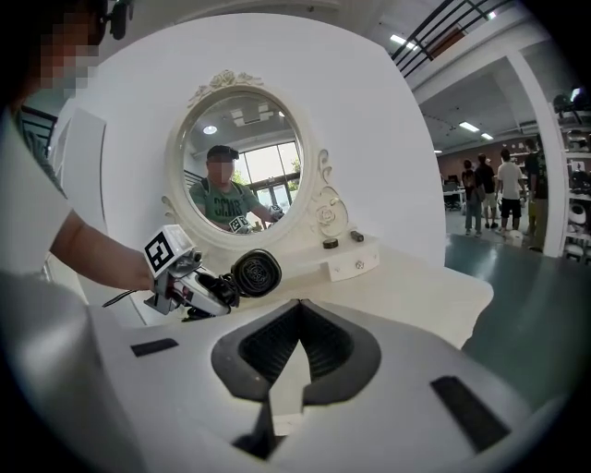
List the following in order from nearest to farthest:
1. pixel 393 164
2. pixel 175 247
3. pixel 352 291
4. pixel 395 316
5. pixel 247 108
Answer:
1. pixel 175 247
2. pixel 395 316
3. pixel 352 291
4. pixel 247 108
5. pixel 393 164

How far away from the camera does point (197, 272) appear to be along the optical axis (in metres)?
0.23

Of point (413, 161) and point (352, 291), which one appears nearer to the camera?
point (352, 291)

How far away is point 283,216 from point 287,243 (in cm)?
9.4

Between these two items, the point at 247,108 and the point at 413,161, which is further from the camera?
the point at 413,161

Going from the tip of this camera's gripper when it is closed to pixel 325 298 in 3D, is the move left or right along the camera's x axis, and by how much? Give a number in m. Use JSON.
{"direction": "right", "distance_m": 0.081}

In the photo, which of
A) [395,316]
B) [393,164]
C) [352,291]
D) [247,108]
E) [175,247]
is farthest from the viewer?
[393,164]

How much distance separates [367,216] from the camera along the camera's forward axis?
488 mm

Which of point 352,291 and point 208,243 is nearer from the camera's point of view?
point 352,291

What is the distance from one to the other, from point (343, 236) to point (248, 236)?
33.2 cm

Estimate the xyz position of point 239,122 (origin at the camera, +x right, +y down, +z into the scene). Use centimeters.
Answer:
(-21.5, -41.7, 41.6)

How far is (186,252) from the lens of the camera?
0.21 meters

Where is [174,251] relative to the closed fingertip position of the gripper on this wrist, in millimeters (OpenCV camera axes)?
(-189, -25, 74)

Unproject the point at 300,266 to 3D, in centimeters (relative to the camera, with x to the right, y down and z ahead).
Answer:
(0.9, 8.8, 37.1)

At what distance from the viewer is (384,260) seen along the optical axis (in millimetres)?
427

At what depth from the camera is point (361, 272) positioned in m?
0.39

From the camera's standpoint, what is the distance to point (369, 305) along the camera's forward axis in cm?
27.5

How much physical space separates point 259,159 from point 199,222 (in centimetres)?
30.6

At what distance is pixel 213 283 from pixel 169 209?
1.283 ft

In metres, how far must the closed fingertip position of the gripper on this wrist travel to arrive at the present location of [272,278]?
0.09

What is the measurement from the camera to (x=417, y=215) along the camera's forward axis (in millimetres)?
517

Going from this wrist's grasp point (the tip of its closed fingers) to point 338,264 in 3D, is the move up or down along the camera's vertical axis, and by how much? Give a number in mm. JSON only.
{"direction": "down", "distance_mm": 35}

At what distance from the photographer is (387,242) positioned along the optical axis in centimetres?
51.4

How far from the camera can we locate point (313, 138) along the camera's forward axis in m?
0.42

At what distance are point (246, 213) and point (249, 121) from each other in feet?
1.16

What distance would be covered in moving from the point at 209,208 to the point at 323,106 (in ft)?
1.84

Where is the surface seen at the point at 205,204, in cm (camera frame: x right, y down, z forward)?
(-32.7, -10.5, 44.0)
